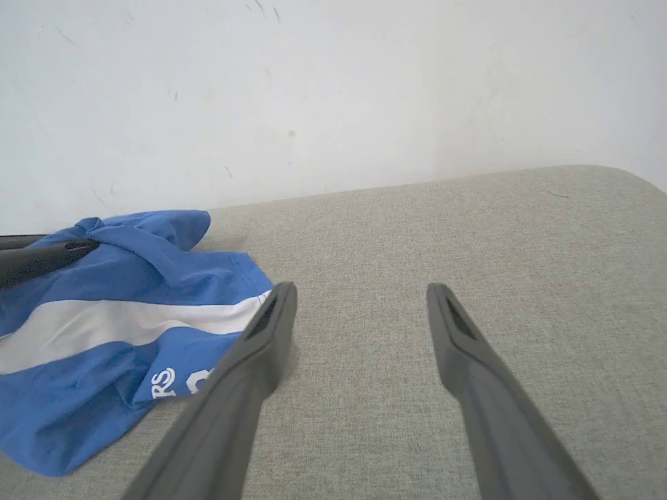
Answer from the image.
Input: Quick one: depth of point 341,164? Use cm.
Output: About 56.1 centimetres.
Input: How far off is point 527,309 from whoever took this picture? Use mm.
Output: About 235 millimetres from the camera.
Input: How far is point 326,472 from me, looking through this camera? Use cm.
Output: Roughly 18.4 centimetres.
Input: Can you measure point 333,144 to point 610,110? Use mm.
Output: Approximately 414 millimetres.
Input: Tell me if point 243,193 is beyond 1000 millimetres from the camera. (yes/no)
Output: no
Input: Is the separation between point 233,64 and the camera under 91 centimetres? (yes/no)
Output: yes
